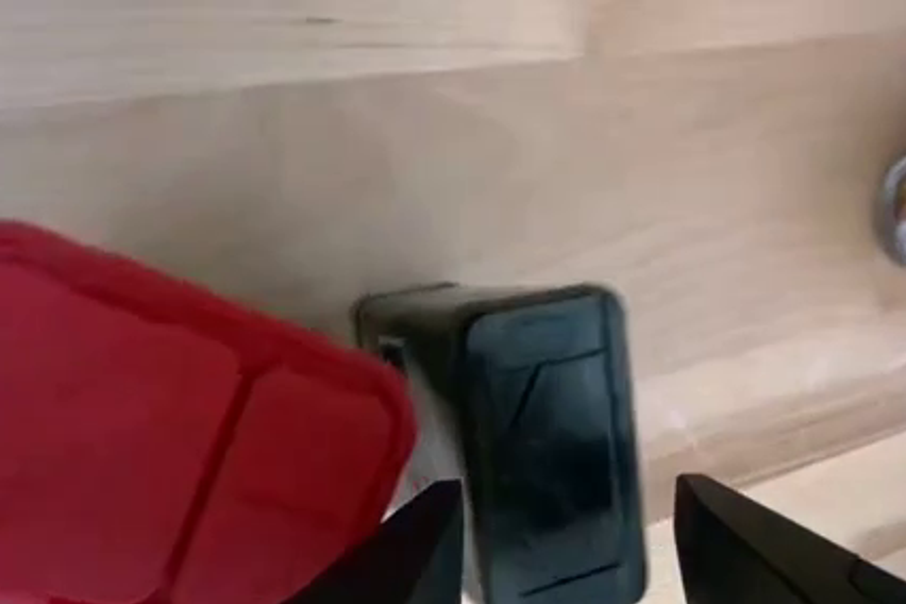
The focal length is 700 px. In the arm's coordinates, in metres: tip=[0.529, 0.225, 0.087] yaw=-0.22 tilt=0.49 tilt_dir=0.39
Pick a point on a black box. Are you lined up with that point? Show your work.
Black box: pixel (541, 460)
Going straight down, the gripper lands at: (558, 498)
Offset right in the image ≈ -0.003 m
Offset up in the image ≈ 0.006 m
Image right, in the arm's axes = (cos(yaw), sin(yaw)) = (cos(-0.22), sin(-0.22)) = (0.976, -0.218)
Image up, in the arm's axes = (-sin(yaw), cos(yaw)) = (0.218, 0.976)
Move = offset right × image right + offset up × image up = -0.003 × (0.976, -0.218) + 0.006 × (0.218, 0.976) = (-0.002, 0.007) m
Goal = tip + move = (0.529, 0.225) + (-0.002, 0.007) = (0.527, 0.232) m
Distance to move = √((-0.002)² + 0.007²) = 0.007 m
Lined up (within 0.02 m)? 0.007 < 0.02, so yes
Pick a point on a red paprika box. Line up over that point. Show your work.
Red paprika box: pixel (107, 434)
Going straight down, the gripper lands at: (558, 498)
Offset right in the image ≈ -0.063 m
Offset up in the image ≈ 0.012 m
Image right, in the arm's axes = (cos(yaw), sin(yaw)) = (cos(-0.22), sin(-0.22)) = (0.976, -0.218)
Image up, in the arm's axes = (-sin(yaw), cos(yaw)) = (0.218, 0.976)
Move = offset right × image right + offset up × image up = -0.063 × (0.976, -0.218) + 0.012 × (0.218, 0.976) = (-0.059, 0.025) m
Goal = tip + move = (0.529, 0.225) + (-0.059, 0.025) = (0.470, 0.250) m
Distance to move = √((-0.059)² + 0.025²) = 0.064 m
Lined up before moving (within 0.02 m)? 0.064 ≥ 0.02, so no
